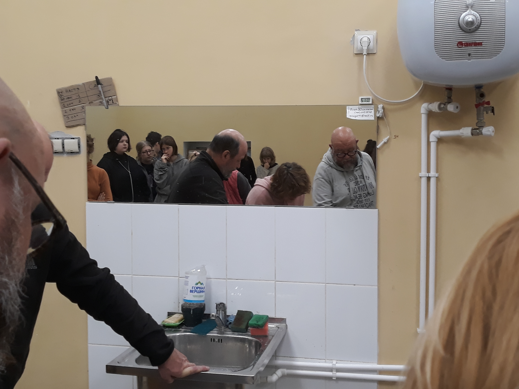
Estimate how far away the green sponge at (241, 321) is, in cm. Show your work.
Edge pixels: (245, 310), (237, 332)
True size ≈ 8.9 cm
Size in pixels = √((245 − 237)² + (332 − 310)²) = 23 px
Focal length ≈ 400 px
Distance from the camera = focal length × true size ÷ size in pixels = 400 × 8.9 ÷ 23 = 154.8 cm
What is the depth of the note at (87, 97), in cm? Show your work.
Edge pixels: (60, 108), (116, 94)
True size ≈ 24.3 cm
Size in pixels = √((116 − 60)² + (108 − 94)²) = 58 px
Distance from the camera = focal length × true size ÷ size in pixels = 400 × 24.3 ÷ 58 = 167.6 cm
